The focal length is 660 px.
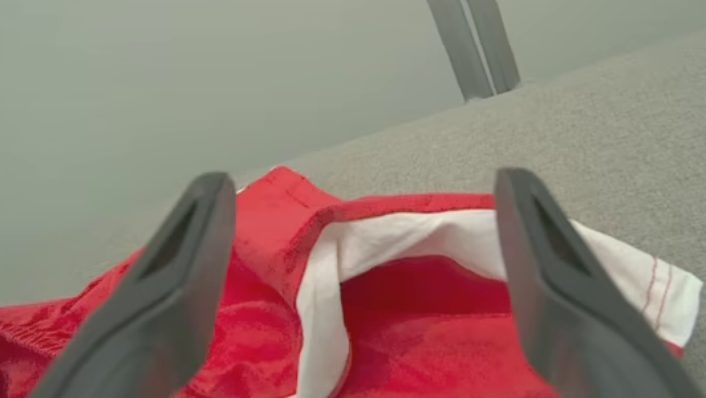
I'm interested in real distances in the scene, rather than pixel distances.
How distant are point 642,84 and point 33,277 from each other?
0.502 meters

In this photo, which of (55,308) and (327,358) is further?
(55,308)

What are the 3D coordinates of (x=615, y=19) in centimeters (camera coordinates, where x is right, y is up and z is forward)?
(30.8, 21.1, 75.4)

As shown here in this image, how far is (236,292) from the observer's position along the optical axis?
0.333 metres

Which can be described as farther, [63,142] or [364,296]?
[63,142]

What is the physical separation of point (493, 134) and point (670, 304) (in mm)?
230

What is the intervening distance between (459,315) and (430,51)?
577 mm

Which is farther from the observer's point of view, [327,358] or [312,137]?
[312,137]

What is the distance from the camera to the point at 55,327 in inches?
14.33

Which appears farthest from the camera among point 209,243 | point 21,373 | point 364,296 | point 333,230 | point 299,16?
point 299,16

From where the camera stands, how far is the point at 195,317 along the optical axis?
0.285 feet

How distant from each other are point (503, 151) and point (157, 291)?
0.355 meters

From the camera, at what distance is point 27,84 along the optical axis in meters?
0.897

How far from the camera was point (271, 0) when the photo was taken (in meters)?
0.790

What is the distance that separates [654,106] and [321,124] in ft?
1.744

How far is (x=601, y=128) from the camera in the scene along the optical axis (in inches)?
15.55

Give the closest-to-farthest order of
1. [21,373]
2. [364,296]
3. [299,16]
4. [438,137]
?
[364,296], [21,373], [438,137], [299,16]

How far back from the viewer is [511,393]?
0.800 feet

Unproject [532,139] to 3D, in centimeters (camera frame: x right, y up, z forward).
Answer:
(11.5, 3.8, 41.6)

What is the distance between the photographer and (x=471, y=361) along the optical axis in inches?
10.23

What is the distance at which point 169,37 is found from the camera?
83.3 centimetres

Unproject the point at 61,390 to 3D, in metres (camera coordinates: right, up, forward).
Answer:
(-0.031, -0.020, 0.070)

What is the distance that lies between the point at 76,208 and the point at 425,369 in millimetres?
864
